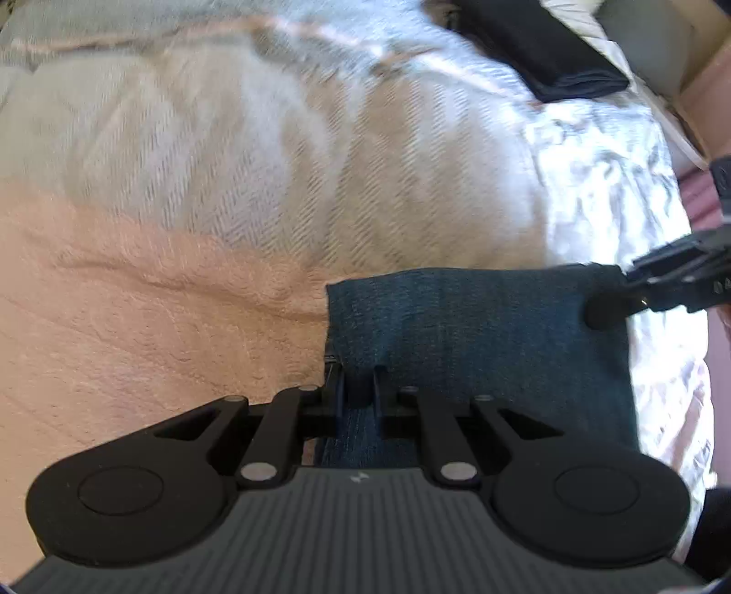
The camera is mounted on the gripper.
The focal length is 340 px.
How much is the distance from the surface at (135, 409) to the surface at (485, 95)? (in centimetres) Roughly is fine.
=> 41
need distance the surface at (433, 142) to the surface at (428, 52)
(in centimetres) Roughly is fine.
=> 15
Quick check: how far is the surface at (336, 258) from the surface at (161, 240)? (in centimetres) Roughly is fine.
=> 13
Tell me the distance from the viewpoint to the surface at (135, 409). (in centimetres) Roughly is fine.
=> 18
I need to know: is the surface at (336, 258) nearer the camera than the surface at (485, 95) is?
=> Yes
Of the surface at (221, 386) and the surface at (428, 52), which one is farther from the camera?
=> surface at (428, 52)
Along the viewing direction, how far away is the surface at (433, 142)? (in centimetres) Roughly is fine.
=> 27
Work out how far the surface at (161, 240) is from the camera's viewpoint. (in centimetres) Roughly is fine.
=> 22
